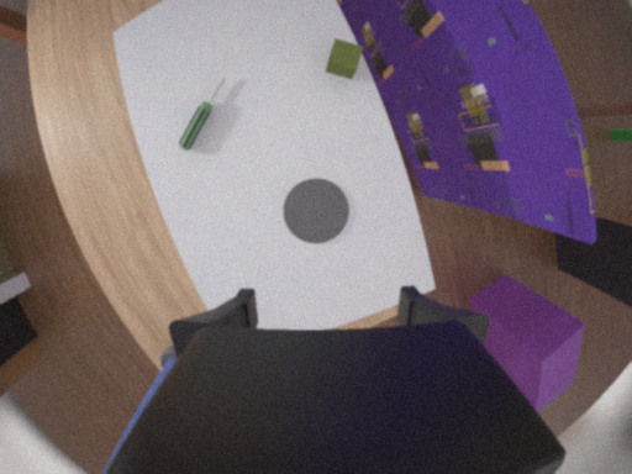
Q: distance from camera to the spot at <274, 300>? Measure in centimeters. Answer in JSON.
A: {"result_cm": 43.3}
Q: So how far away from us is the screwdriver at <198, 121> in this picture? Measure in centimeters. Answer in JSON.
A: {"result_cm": 34.1}
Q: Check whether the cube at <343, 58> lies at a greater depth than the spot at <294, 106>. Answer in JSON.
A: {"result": false}
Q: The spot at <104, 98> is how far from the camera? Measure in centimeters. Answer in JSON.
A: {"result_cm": 33.6}
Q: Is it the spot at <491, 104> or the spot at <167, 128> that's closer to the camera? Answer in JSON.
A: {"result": "spot at <167, 128>"}
